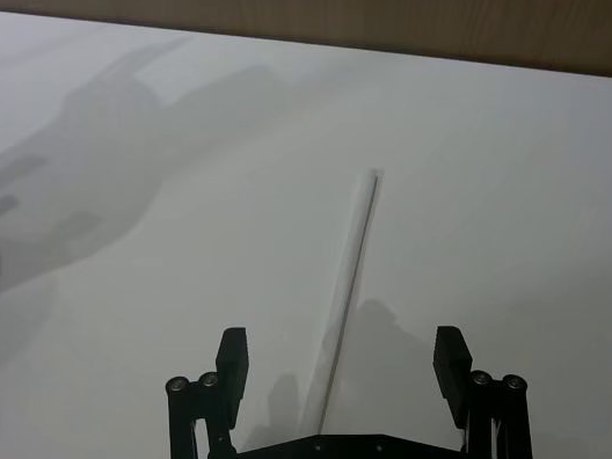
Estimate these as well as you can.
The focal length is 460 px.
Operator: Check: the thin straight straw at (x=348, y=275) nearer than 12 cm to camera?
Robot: No
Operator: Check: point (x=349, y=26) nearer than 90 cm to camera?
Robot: Yes
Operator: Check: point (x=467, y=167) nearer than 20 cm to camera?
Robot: No
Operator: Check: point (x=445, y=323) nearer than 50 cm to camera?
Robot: Yes
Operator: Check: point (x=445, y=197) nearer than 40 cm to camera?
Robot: Yes
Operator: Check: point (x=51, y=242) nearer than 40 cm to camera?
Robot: Yes
